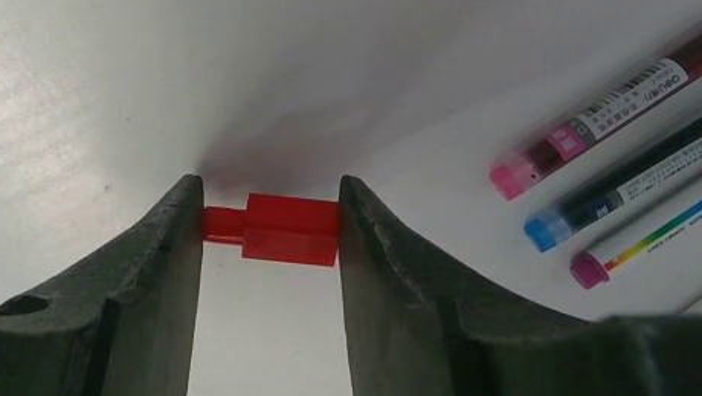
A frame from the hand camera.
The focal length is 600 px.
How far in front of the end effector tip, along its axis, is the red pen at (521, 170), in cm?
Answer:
1.2 cm
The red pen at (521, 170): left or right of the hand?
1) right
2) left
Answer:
1)
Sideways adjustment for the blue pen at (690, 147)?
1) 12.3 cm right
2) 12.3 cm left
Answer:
1)
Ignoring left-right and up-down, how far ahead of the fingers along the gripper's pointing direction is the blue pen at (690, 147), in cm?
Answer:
2.1 cm
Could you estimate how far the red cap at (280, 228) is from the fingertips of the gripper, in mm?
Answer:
13 mm
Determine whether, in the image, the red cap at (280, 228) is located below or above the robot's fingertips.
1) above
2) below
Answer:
2)
